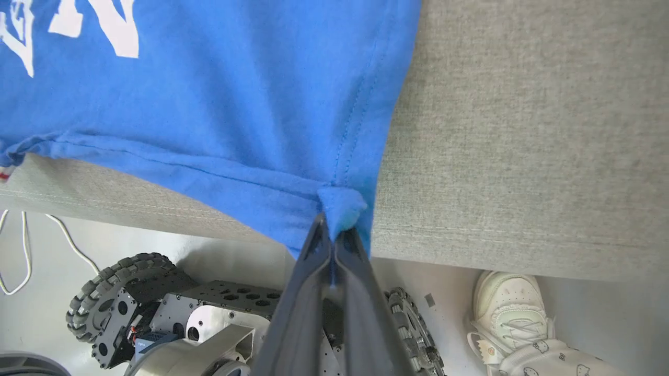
nearer of the point at (158,174) and the point at (316,70): the point at (316,70)
nearer of the point at (516,92) and the point at (184,134): the point at (516,92)
the point at (584,137) depth estimate: 11.7 cm
the point at (560,230) depth: 12.3 cm
the point at (464,91) distance from lens: 12.9 cm
dist the point at (184,134) to the point at (158,174): 3.2 cm
